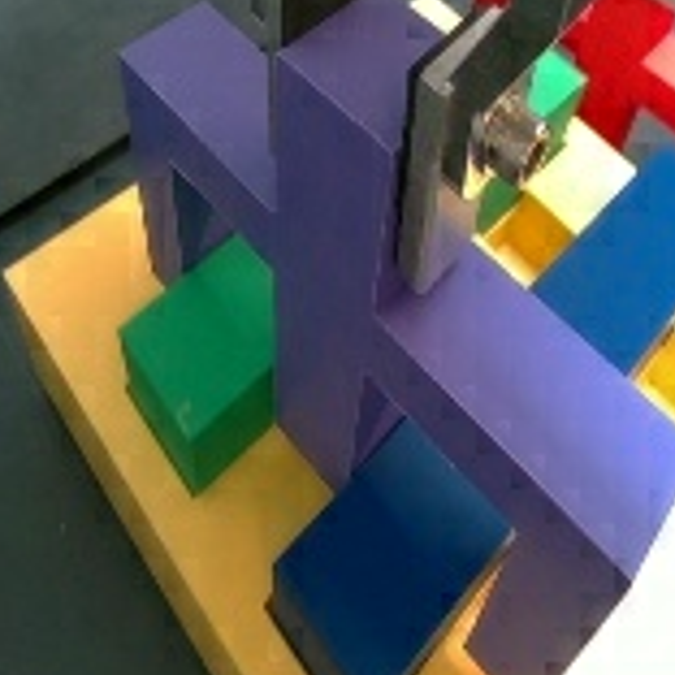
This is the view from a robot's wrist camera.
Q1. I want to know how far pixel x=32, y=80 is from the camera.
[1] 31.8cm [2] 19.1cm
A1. [1]

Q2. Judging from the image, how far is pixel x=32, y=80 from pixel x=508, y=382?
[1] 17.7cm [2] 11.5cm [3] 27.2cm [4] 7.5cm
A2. [3]

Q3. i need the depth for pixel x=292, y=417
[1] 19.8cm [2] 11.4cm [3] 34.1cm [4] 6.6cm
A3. [1]

